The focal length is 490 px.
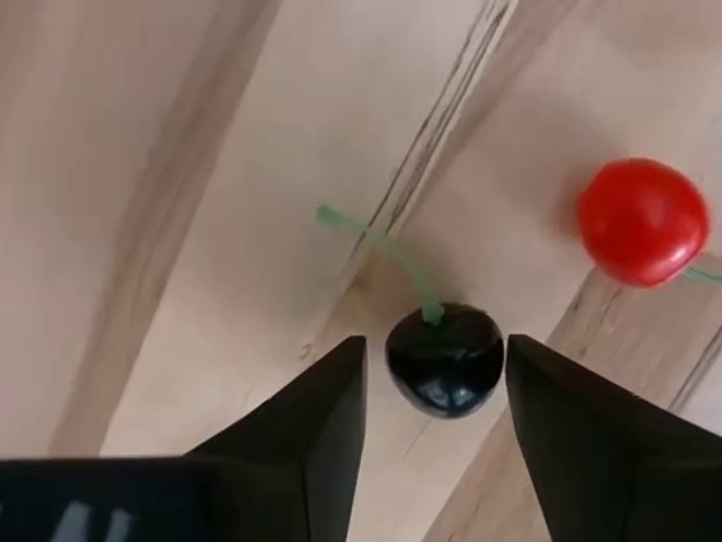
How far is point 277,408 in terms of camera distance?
7.3 centimetres

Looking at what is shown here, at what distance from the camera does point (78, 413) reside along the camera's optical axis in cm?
13.0

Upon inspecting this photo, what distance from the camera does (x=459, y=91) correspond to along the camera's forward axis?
102 millimetres

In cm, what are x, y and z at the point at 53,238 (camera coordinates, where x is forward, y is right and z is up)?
(11.7, -7.0, 0.7)

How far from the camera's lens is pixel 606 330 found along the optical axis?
0.370 ft

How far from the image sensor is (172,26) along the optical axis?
10.2 centimetres

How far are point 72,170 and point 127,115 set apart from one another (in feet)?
0.059

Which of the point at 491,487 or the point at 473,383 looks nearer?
the point at 473,383

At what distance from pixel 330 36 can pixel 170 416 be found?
0.324 ft

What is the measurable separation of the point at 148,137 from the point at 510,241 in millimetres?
83

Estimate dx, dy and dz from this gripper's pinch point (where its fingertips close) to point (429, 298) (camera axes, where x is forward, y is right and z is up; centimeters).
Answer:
(0.1, -0.3, 1.2)

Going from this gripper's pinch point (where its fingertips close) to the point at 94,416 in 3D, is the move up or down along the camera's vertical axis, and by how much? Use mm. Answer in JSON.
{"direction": "down", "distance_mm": 19}

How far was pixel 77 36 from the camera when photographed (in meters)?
0.105

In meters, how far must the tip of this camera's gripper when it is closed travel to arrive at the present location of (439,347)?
0.009

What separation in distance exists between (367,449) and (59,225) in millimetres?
91

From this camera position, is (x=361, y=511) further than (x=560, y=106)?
Yes

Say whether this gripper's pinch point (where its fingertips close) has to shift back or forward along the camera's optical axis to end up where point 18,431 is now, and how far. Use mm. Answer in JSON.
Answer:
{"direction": "forward", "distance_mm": 24}

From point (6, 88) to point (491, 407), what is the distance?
0.131 metres

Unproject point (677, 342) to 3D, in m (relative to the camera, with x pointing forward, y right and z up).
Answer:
(0.112, 0.077, -0.017)

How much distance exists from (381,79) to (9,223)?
0.091 metres

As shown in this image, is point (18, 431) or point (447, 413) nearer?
point (447, 413)

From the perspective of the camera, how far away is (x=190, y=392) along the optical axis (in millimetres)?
125

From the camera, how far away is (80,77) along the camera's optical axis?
0.351 feet

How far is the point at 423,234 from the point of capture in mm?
110

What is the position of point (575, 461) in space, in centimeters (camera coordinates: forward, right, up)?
(7.1, 3.2, -2.9)
